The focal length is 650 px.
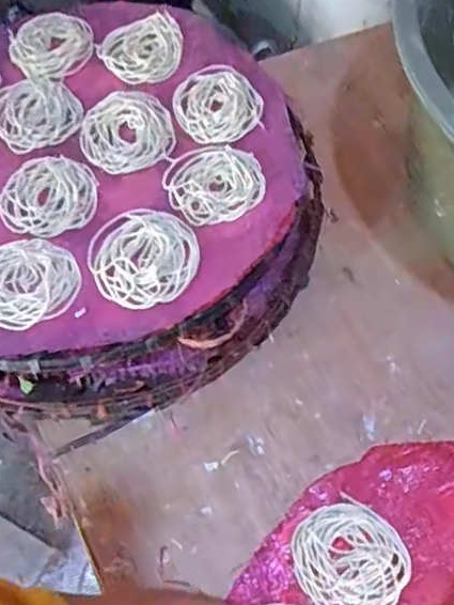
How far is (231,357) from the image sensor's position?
0.487 meters

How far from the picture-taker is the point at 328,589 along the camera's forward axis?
42.3cm

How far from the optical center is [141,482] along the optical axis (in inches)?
18.74

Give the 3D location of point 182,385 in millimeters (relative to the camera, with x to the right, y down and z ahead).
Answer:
(-33, 62, 480)

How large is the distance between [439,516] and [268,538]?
123 mm

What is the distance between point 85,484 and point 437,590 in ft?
0.848

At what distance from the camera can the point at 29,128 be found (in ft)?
1.821

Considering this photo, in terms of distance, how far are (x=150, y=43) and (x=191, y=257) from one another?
0.743 feet

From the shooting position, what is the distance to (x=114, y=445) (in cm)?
49.3

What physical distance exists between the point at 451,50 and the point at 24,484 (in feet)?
4.113

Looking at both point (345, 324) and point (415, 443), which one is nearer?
point (415, 443)

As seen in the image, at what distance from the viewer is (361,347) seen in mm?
535

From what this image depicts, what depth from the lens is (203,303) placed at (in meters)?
0.463

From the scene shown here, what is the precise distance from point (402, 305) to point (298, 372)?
115 mm

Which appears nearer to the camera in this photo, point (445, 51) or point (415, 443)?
point (415, 443)

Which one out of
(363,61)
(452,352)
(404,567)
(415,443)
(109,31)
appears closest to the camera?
(404,567)

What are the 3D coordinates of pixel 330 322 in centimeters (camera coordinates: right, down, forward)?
(8.8, 1.8, 54.7)

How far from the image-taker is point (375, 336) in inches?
21.35

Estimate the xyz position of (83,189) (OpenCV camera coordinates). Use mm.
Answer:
(-111, -86, 520)

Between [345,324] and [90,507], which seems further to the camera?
[345,324]

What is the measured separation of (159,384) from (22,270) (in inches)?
4.98

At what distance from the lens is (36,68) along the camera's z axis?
1.955 ft

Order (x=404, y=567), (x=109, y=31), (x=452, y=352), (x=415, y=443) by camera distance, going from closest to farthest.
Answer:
(x=404, y=567), (x=415, y=443), (x=452, y=352), (x=109, y=31)
